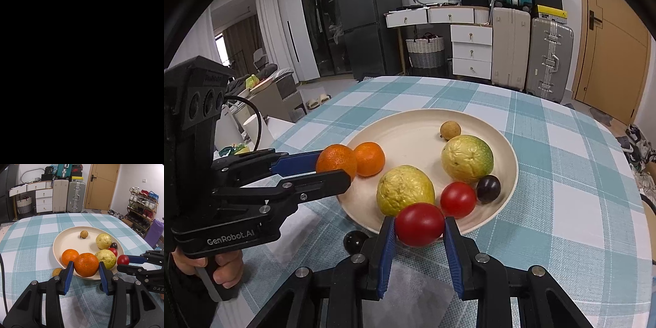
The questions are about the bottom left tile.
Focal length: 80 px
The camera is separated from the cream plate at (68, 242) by 0.260 metres.
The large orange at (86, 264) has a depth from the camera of 0.114 metres.
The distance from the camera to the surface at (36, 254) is 0.211 metres.
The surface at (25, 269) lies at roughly 0.164 metres from the camera.
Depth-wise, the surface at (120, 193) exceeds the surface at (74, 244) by 1.566 metres.
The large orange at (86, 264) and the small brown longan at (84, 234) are 0.177 metres apart.
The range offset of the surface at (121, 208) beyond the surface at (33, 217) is 1.628 metres.
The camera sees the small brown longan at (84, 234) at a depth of 0.277 metres.
